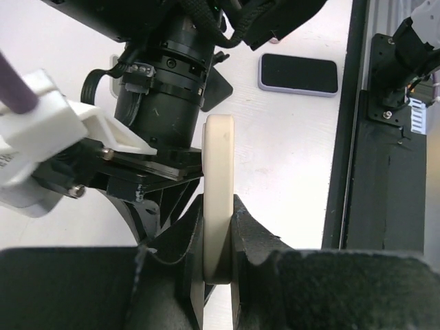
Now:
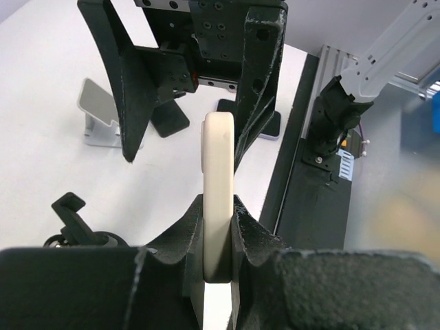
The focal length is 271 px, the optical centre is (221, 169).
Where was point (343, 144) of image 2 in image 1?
[412, 91]
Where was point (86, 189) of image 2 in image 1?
hidden
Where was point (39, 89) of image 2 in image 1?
[51, 73]
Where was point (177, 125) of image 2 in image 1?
[218, 95]
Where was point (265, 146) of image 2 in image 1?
[321, 105]
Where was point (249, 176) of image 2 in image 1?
[309, 144]
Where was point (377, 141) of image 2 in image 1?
out of view
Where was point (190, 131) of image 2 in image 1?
[234, 99]
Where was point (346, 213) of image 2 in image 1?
[424, 173]
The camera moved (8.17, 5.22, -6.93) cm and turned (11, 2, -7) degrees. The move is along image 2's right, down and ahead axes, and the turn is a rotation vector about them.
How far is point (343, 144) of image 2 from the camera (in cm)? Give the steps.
Match in image 1: (412, 91)
Lens distortion: small
Corrected for the turn = (412, 91) rotated by (-11, -2, 7) degrees = (398, 168)
Disparity in x = 398 - 343 = 55 px
Pixels from centre = 398 - 221 = 177 px
Depth = (focal length * move right - pixels from centre * move ahead) / disparity = (271 * 8.17 - 177 * (-6.93)) / 55 = (2214.07 - (-1226.61)) / 55 = 3440.68 / 55 = 62.6 cm
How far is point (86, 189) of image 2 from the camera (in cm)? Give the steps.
Match in image 1: hidden, so can't triangulate
Depth by eye ≈ 47.9 cm
